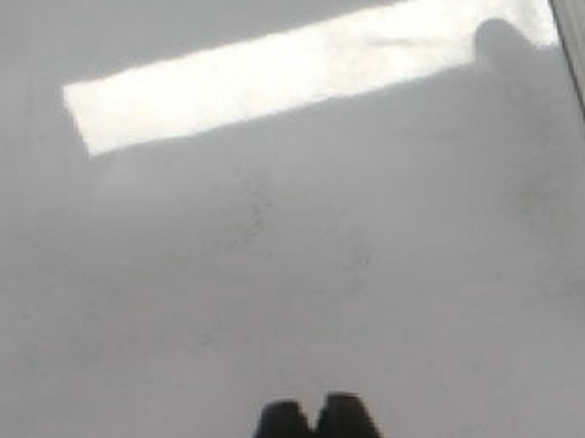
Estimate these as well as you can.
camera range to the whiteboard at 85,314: 21.8 centimetres
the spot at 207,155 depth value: 22.6 centimetres
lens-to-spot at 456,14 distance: 23.0 centimetres
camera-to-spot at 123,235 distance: 22.2 centimetres
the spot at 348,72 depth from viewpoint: 22.8 centimetres
